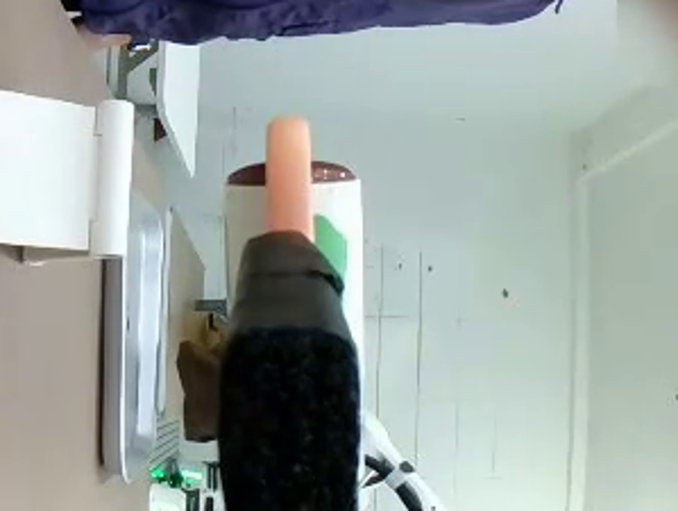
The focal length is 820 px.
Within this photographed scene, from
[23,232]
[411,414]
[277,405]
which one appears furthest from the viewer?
[411,414]

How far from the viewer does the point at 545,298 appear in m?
3.98

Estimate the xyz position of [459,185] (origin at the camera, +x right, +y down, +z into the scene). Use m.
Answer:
(0.598, -0.356, 4.027)

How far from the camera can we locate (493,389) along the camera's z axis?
3896 millimetres

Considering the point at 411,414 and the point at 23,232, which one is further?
the point at 411,414

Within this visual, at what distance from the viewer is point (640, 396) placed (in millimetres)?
3334

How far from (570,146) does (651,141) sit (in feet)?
2.37

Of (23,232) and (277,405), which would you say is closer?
(277,405)

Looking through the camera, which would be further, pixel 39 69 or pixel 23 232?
pixel 39 69

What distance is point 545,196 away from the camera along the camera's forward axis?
4.06 metres

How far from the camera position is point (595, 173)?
3943mm

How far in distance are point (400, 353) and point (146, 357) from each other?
2750 millimetres

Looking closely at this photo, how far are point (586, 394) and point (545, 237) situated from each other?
799mm

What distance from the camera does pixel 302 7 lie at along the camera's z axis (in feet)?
2.69

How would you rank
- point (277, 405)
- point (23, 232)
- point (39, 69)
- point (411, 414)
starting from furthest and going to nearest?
point (411, 414)
point (39, 69)
point (23, 232)
point (277, 405)

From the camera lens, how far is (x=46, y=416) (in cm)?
68.0

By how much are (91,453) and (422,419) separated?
3.12m

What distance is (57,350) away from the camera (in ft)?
2.35

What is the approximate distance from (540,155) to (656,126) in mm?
790

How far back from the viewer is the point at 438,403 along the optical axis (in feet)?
12.70

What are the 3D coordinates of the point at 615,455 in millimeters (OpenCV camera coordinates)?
(1276, 873, 3507)

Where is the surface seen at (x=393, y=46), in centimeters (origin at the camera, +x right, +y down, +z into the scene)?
(23.4, -87.4, 334.3)

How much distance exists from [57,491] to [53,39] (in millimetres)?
415
